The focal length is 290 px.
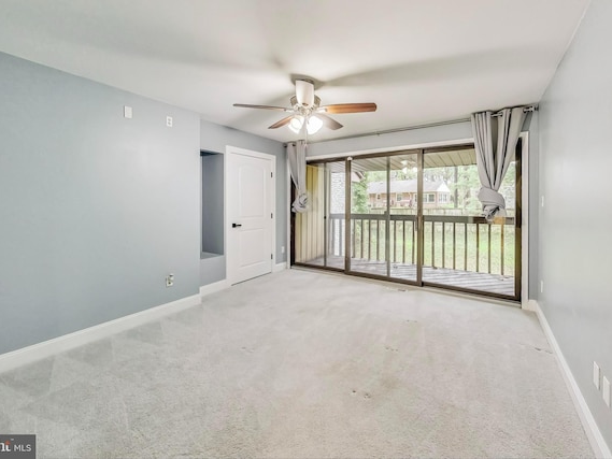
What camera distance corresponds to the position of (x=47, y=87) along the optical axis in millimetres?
2349

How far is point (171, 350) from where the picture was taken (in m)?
2.42

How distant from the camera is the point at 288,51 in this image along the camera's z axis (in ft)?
7.01

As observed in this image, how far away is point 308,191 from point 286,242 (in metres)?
1.02

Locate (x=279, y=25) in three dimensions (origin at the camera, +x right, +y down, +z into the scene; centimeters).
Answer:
(-17, -130, 184)

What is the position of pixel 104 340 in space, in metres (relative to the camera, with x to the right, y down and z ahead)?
(-1.84, 1.01, 2.65)

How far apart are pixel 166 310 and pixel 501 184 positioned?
4.27 m

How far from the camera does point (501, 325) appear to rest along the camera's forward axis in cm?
293

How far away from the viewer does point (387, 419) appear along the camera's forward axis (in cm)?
162

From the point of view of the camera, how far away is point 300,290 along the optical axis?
409cm

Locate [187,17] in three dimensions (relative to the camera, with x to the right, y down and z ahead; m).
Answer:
(-0.72, -1.30, 1.77)

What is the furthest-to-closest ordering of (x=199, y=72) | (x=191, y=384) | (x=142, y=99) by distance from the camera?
(x=142, y=99) > (x=199, y=72) > (x=191, y=384)

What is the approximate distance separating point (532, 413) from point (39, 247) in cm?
363

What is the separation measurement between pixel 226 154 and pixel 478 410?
391 centimetres

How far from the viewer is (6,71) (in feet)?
7.05

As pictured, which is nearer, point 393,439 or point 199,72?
point 393,439

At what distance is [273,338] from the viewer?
264 centimetres

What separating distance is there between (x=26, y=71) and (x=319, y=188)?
3.94 meters

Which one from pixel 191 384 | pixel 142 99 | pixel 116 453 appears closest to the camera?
pixel 116 453

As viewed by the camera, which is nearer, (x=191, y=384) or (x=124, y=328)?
(x=191, y=384)

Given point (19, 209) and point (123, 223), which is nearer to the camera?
point (19, 209)

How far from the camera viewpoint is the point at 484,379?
1995 mm

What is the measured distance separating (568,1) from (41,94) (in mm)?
3641
